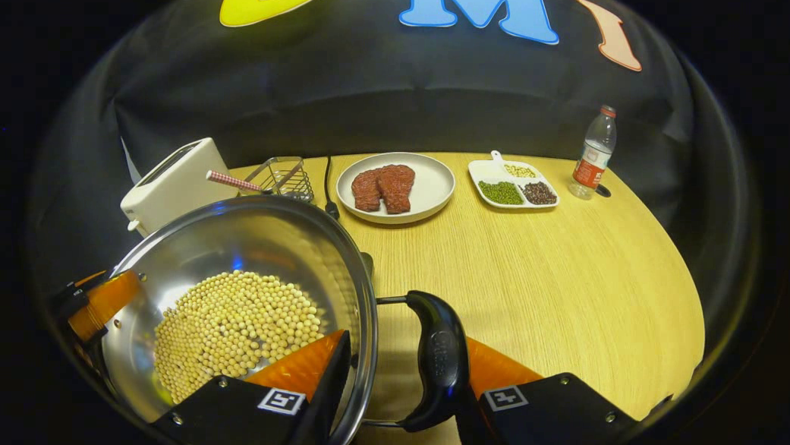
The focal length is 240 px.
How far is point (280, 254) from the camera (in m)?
0.19
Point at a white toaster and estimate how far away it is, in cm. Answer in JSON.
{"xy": [190, 194], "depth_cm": 28.0}
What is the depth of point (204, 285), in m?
0.18
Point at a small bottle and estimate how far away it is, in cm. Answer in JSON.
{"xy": [585, 182], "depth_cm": 33.8}
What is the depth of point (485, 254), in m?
0.30
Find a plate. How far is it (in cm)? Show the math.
Pixel: (433, 187)
Opposite edges: (336, 187), (454, 187)
Size in pixels = 454 - 336 = 118 px
Real size ~ 19.7 cm
Distance = focal length * real size / size in pixels = 240 * 19.7 / 118 = 40.1 cm
